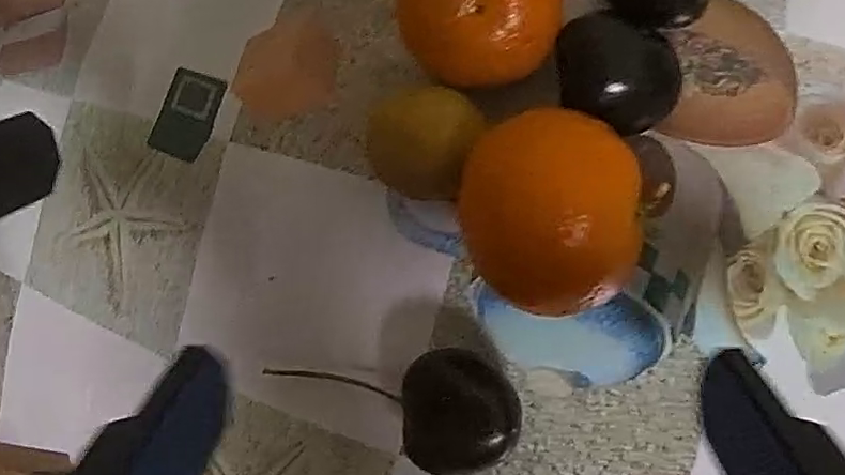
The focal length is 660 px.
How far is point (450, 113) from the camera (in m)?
0.138
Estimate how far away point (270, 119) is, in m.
0.169
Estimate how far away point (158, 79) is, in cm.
17.9
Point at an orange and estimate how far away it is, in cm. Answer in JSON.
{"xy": [547, 207], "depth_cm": 11.7}
